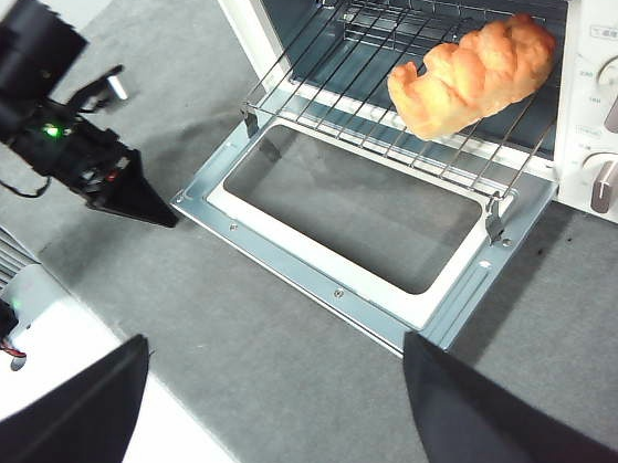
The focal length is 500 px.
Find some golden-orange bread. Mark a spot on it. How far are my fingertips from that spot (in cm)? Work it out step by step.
Where the fingertips would meet: at (277, 349), depth: about 12.3 cm
Golden-orange bread: at (499, 64), depth: about 31.9 cm
Ahead = object depth - fingertip depth = 31.9 - 12.3 = 19.6 cm
Right of the fingertips: about 14.3 cm
Down from the fingertips: about -13.5 cm
Distance = sqrt(ahead^2 + right^2 + down^2) = sqrt(19.6^2 + 14.3^2 + (-13.5)^2) = 27.8 cm
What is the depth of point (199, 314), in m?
0.457
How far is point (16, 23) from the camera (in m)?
0.377
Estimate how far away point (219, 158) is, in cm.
52.2
